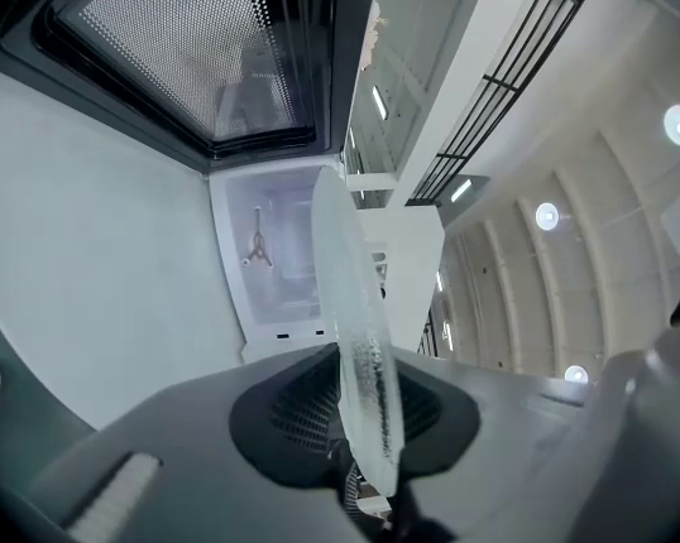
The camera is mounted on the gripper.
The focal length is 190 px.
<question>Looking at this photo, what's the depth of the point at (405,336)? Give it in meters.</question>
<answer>2.85</answer>
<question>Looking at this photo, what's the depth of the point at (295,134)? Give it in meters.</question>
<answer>0.22</answer>
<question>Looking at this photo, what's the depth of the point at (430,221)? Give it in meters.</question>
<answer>3.17</answer>
